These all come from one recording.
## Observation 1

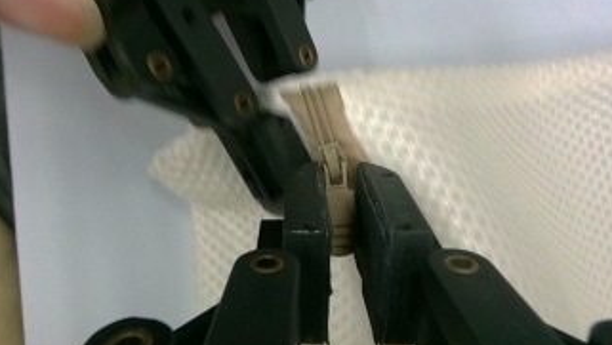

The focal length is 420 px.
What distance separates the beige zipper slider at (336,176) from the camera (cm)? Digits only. 9.9
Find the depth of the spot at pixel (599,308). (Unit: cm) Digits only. 15.7
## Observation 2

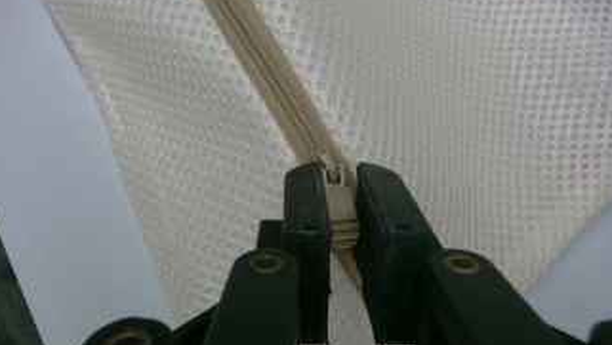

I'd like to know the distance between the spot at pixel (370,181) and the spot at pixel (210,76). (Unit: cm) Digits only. 5.3
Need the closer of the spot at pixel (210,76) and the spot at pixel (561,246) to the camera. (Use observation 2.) spot at pixel (210,76)
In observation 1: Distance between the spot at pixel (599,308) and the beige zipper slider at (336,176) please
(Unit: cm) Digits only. 12.9
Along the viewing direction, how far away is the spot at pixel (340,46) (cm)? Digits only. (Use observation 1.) 17.9
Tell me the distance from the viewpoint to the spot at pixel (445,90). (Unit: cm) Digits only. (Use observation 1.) 16.5
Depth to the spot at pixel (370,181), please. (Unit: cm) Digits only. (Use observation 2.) 9.0
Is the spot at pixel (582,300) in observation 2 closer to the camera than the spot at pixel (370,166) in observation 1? no
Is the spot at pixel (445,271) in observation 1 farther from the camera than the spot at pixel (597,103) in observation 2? no
